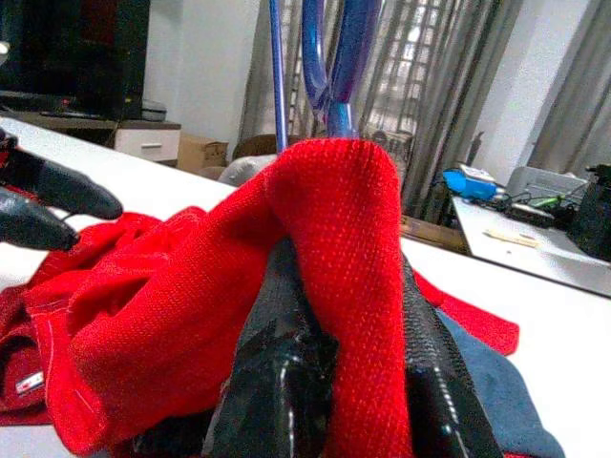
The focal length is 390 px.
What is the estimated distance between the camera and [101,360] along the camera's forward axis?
11.9 cm

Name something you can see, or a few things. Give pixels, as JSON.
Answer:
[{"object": "blue plastic hanger", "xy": [347, 57]}]

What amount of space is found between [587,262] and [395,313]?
3.621 feet

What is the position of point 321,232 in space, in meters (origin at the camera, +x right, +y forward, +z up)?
(0.003, 0.060, -0.001)

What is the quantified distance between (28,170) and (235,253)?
24.7 cm

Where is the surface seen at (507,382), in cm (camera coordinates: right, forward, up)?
(16.7, 31.5, -12.9)

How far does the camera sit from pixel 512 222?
1196mm

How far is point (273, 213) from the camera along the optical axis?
8.0 cm

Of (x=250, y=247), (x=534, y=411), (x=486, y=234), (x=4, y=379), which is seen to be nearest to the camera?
(x=250, y=247)

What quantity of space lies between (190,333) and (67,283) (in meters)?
0.215

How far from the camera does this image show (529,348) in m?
0.473

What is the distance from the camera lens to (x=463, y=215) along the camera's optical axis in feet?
3.770

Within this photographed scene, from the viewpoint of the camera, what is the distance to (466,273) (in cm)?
68.8

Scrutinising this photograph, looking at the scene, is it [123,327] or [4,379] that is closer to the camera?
[123,327]

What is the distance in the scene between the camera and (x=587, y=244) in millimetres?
1005

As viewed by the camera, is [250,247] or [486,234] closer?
[250,247]

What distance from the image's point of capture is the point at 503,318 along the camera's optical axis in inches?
21.25

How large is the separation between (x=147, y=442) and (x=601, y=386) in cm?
47.5
